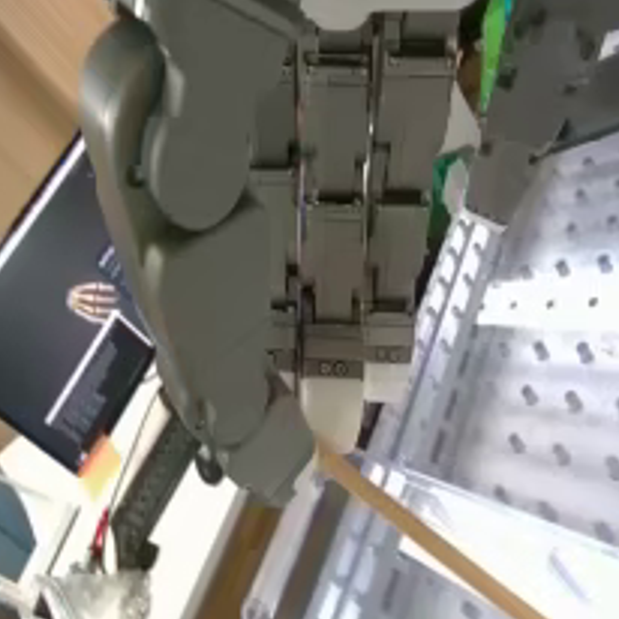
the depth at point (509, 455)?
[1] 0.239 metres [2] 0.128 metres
[1]
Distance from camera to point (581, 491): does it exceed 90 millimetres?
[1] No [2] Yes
[2]
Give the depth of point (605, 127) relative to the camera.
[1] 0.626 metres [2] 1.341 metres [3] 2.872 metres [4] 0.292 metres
[4]
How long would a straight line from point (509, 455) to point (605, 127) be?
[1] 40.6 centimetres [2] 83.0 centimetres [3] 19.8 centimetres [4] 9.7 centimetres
[3]
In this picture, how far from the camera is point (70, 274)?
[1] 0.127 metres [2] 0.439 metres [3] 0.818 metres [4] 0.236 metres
[3]
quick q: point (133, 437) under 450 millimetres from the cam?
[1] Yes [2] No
[2]
